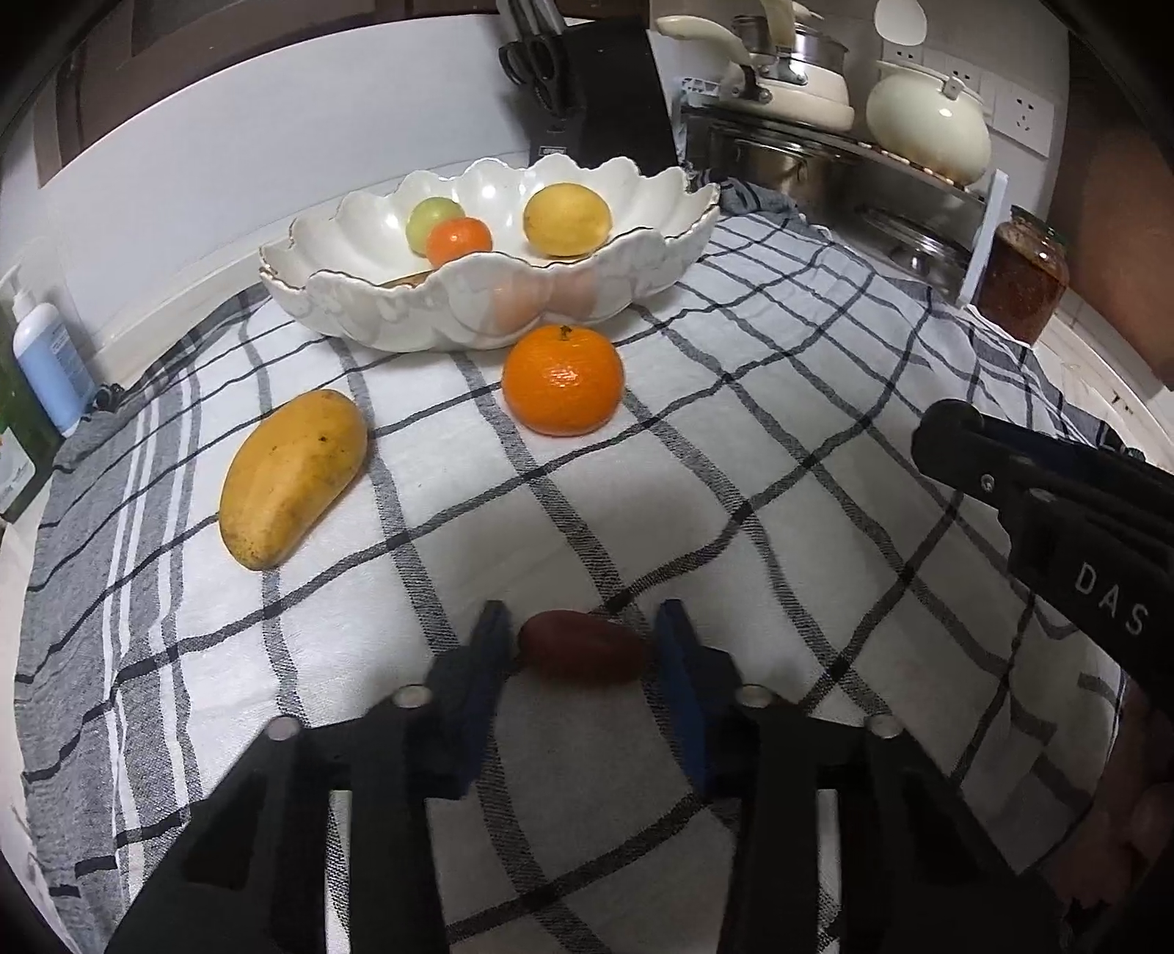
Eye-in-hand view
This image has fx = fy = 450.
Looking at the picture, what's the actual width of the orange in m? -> about 0.046 meters
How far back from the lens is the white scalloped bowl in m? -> about 0.158 meters
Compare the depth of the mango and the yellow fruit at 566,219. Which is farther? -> the yellow fruit
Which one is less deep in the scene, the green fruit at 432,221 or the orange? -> the orange
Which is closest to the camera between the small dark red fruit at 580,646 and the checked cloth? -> the small dark red fruit
